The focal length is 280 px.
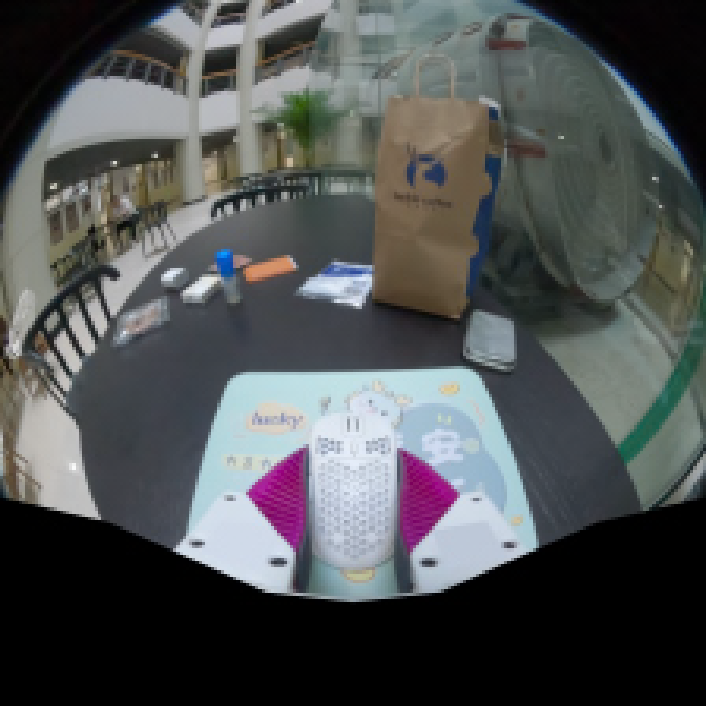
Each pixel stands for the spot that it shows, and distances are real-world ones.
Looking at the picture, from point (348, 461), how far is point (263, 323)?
27.3 cm

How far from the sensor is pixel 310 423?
230 millimetres

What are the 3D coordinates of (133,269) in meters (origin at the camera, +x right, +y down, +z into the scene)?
(-3.183, -1.194, 2.878)

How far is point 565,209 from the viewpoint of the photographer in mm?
883

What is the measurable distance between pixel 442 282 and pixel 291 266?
0.283m

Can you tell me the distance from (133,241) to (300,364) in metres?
6.316

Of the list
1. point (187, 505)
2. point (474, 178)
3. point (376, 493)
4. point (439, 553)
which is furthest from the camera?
point (474, 178)

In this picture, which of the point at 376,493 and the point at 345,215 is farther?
the point at 345,215

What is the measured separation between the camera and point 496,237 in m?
1.274

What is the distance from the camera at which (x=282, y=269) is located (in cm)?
47.4

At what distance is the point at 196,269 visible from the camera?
51.6cm

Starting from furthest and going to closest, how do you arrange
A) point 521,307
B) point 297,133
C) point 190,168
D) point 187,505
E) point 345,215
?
point 190,168, point 297,133, point 521,307, point 345,215, point 187,505

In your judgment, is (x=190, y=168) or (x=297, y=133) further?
(x=190, y=168)

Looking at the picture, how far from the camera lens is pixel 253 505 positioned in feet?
0.284

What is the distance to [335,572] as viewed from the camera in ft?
0.442

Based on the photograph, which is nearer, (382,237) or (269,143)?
(382,237)

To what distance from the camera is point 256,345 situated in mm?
316

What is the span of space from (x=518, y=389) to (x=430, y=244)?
191 millimetres

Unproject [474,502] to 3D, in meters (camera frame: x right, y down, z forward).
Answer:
(0.047, 0.058, 0.087)

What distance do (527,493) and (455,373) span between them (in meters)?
0.146

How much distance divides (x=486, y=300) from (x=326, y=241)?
38.5 cm

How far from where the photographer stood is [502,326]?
31.8 centimetres

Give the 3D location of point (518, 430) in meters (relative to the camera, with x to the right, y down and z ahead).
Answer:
(0.155, 0.073, 0.218)
